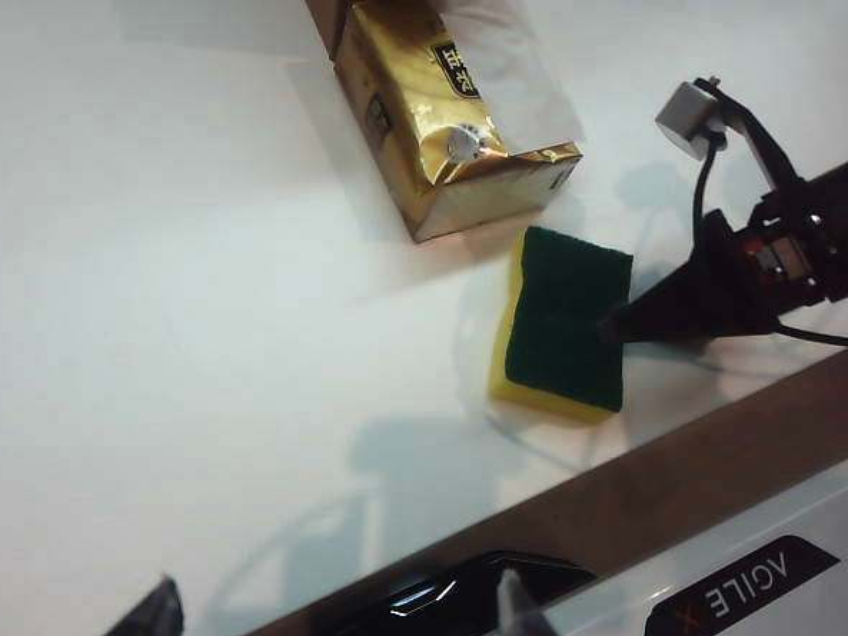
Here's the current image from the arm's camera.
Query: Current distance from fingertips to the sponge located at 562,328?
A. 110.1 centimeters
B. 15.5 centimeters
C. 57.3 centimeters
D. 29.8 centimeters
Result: D
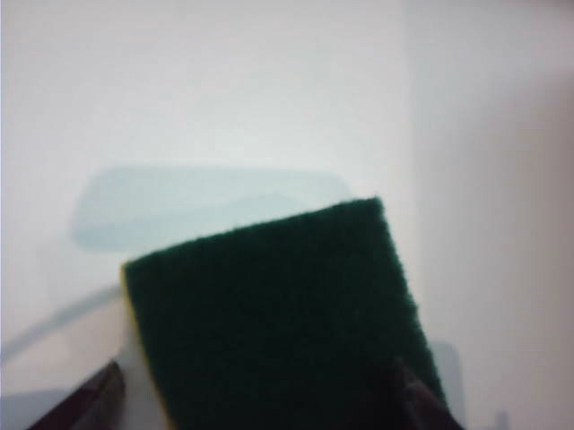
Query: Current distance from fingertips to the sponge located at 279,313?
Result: 1.6 centimeters.
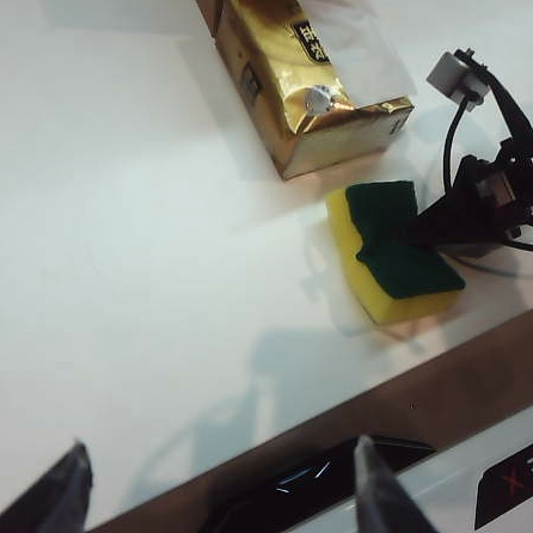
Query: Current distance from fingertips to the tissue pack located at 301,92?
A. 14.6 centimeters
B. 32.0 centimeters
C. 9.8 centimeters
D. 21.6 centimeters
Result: B
